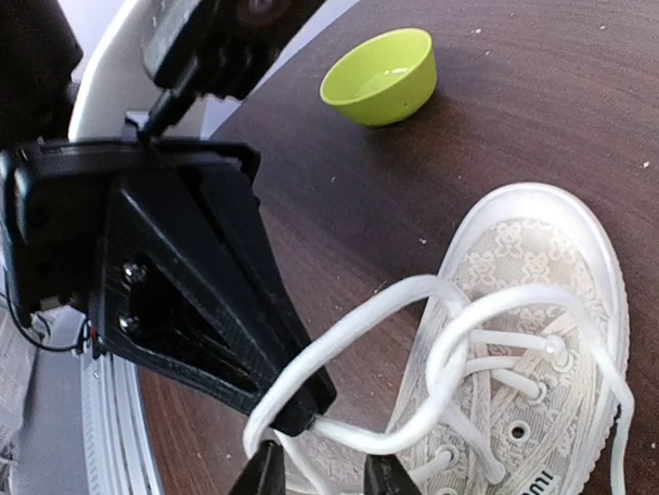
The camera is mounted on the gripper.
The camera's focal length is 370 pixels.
Compared with the fingertips, the green bowl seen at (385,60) sits off to the side by 6.5 centimeters to the right.
The distance between the lens and the shoe seen at (513,390) is 11.3 centimeters.
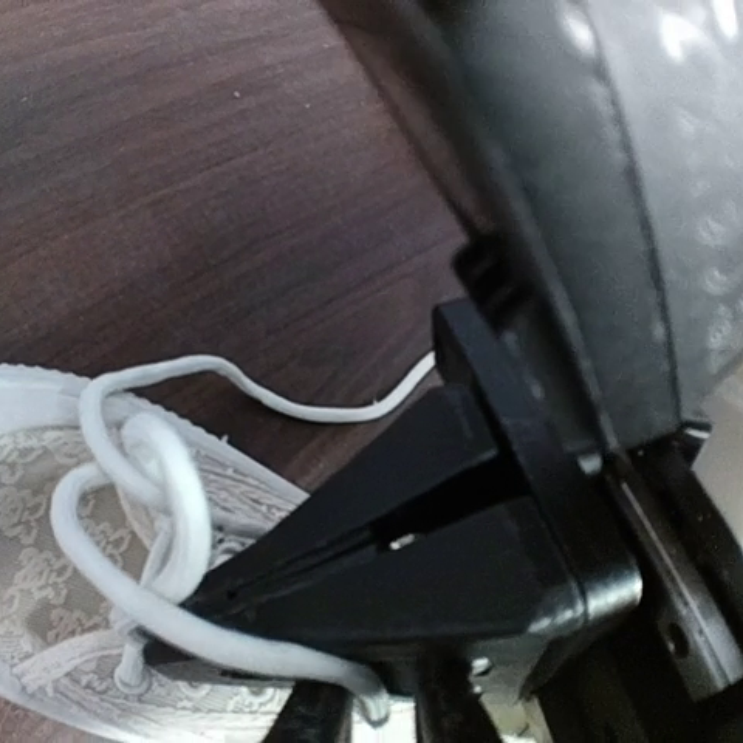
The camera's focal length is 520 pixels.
Compared with the fingertips, the shoe sits off to the side by 9.2 centimeters to the left.
The distance between the lens and the shoe is 10.3 centimeters.
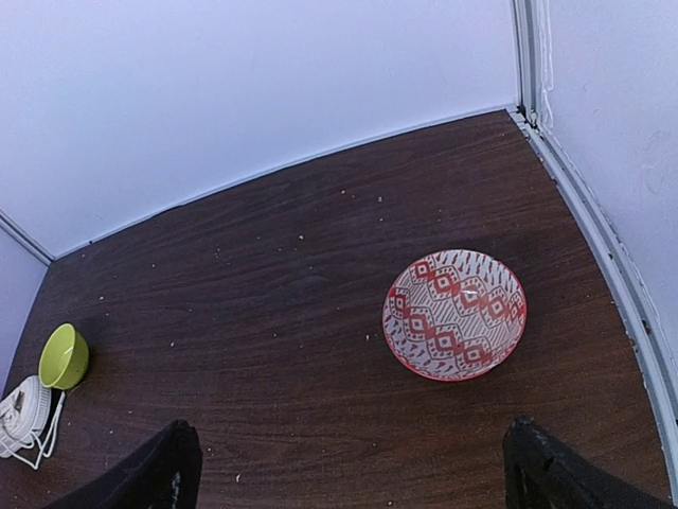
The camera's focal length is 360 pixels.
Compared with the fingertips, the patterned bowl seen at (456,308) sits off to the side by 10.1 centimeters to the right.
The distance between the lens and the patterned bowl is 32.0 centimeters.
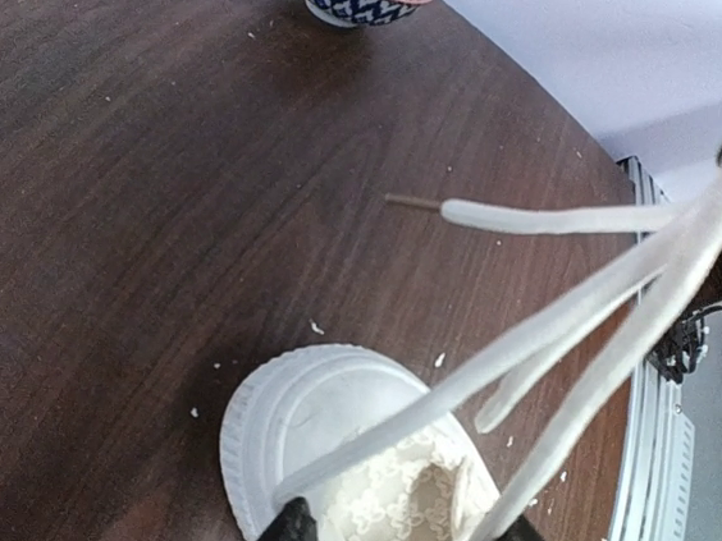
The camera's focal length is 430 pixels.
Compared with the fingertips, the blue-and-white patterned bowl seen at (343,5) sits off to the side by 3.8 centimeters to the left.
The distance between the lens and the blue-and-white patterned bowl is 23.5 centimeters.
